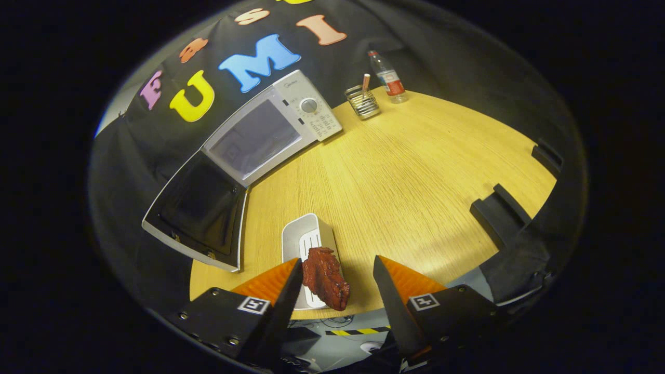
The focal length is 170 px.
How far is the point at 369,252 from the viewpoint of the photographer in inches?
9.01

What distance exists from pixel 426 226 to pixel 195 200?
1.539 ft

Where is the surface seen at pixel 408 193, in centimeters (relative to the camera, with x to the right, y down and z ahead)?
(11.1, 0.0, 25.0)

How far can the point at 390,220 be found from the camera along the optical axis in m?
0.24

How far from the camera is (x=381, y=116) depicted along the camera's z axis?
0.42 m

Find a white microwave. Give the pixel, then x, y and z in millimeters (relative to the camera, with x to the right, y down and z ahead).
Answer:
(290, 117), at (-120, -226, 385)

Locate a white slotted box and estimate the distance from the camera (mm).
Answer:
[306,236], 284 mm

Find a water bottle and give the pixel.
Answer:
[387,78]

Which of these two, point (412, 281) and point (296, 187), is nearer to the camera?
point (412, 281)

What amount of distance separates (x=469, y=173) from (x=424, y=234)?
0.14 meters

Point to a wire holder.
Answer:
[363,102]

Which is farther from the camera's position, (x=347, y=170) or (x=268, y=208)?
(x=268, y=208)

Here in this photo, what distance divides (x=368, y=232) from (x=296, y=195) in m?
0.21

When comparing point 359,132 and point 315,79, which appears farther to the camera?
point 315,79

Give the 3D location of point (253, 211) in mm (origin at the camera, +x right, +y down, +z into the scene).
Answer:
(-239, 57, 444)

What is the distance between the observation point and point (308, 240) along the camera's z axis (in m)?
0.28

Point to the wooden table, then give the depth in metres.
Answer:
(416,171), 0.263 metres

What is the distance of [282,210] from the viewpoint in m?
0.38

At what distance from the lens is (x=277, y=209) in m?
0.39

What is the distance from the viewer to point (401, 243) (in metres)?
0.21

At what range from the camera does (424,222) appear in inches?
8.37

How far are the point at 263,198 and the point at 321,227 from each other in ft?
0.95
